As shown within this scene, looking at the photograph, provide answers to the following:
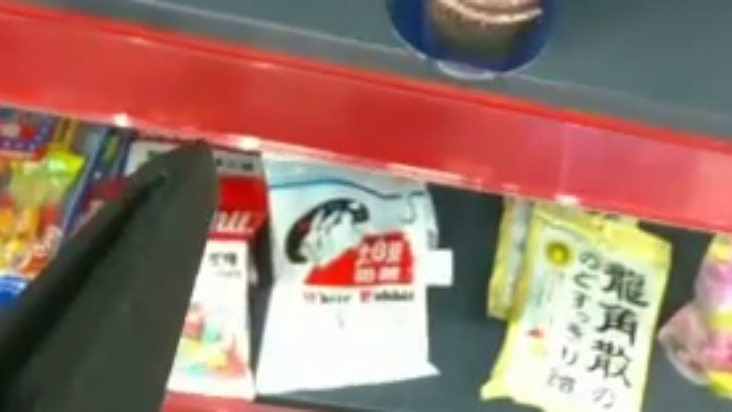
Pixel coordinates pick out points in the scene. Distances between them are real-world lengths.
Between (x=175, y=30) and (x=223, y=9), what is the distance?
1.9 centimetres

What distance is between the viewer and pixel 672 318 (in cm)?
74.4

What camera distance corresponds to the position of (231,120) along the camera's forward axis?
336 mm

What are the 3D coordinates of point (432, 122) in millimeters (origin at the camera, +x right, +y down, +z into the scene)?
(25, -31, 329)

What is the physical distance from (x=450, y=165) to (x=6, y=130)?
1.667ft

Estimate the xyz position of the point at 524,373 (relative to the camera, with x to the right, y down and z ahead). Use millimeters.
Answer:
(127, 136, 687)

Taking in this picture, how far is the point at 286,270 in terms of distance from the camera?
0.695 m

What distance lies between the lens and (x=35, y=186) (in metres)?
0.713

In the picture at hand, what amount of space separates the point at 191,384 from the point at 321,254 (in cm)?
13.6

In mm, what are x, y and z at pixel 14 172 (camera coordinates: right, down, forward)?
(-270, -25, 715)

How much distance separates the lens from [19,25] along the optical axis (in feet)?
1.059

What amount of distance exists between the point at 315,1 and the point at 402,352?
40.8cm

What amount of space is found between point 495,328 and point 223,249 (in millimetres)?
231

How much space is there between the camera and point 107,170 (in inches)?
28.74

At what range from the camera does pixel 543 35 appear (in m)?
0.306

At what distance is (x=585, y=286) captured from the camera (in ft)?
2.393

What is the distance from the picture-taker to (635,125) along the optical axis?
0.328 metres

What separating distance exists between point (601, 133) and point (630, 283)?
0.450 meters
